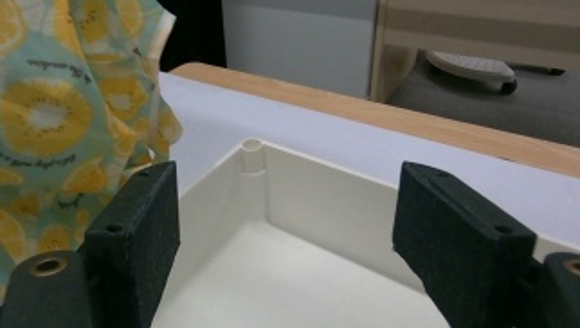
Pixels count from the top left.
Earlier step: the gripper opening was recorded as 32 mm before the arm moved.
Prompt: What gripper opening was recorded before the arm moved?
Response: 32 mm

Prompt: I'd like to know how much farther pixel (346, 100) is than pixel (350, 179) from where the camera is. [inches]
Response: 11.6 inches.

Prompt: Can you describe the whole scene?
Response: Two dark gripper jaws reach in from the lower left and lower right over an empty white tray, which sits on a pale tabletop with a wood-coloured edge. Material printed with yellow fruit on a greenish background fills the left side. Beyond the table are a grey panel, a beige structure and a dark floor.

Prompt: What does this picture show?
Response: A gripper's two dark jaws are held over an empty white tray on a table, with fruit-patterned material at the left.

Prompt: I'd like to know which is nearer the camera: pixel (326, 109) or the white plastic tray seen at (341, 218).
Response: The white plastic tray seen at (341, 218).

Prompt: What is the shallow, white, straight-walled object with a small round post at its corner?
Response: It is a tray, or an open box.

